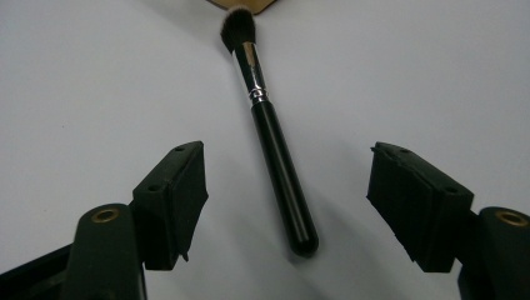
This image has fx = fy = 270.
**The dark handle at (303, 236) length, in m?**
0.074 metres.

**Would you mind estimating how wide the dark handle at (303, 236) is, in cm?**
1.1 centimetres.

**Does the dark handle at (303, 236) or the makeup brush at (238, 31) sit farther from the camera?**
The makeup brush.

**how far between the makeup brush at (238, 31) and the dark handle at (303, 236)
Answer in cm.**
12.1 centimetres.

